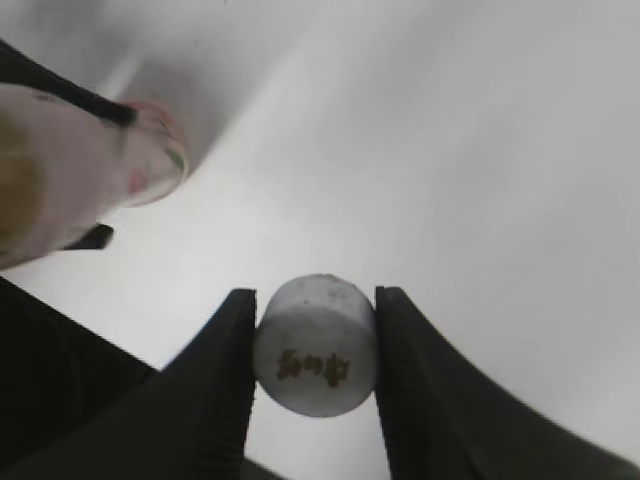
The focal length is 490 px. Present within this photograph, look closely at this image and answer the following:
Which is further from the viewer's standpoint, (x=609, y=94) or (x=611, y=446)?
(x=611, y=446)

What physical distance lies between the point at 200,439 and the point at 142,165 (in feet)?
0.61

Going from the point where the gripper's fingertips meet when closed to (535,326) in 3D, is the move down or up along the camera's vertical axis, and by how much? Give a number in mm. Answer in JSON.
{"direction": "down", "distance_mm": 42}

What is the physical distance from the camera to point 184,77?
29.5 cm

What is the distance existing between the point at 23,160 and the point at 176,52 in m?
0.18

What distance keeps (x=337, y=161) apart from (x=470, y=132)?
0.08m

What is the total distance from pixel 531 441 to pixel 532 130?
26.5 cm

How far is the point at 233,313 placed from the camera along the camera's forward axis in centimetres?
10.1

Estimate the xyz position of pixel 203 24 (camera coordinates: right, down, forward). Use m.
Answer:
(-0.070, -0.116, 0.289)

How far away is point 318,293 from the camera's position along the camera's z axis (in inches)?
4.20

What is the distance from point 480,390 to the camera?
75mm

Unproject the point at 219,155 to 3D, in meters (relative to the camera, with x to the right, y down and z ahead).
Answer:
(-0.064, -0.041, 0.303)

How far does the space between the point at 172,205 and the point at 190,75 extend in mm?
80

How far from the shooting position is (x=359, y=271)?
316 mm

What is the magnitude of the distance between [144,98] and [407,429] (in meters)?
0.27

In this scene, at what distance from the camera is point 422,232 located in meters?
0.31

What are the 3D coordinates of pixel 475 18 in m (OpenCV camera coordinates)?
(0.088, -0.117, 0.284)

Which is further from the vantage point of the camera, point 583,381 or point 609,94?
point 583,381

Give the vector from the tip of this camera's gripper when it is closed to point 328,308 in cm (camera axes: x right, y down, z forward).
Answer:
(0.2, -0.7, -1.7)

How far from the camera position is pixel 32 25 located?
290 mm

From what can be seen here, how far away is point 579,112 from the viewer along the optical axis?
29.1 centimetres

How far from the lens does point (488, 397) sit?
7.4 cm

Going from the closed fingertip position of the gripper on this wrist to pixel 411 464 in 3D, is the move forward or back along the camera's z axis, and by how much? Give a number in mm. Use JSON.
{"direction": "back", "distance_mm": 40}

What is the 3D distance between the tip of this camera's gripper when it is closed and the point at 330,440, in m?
0.26

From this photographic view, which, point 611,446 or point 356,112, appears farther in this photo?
point 611,446
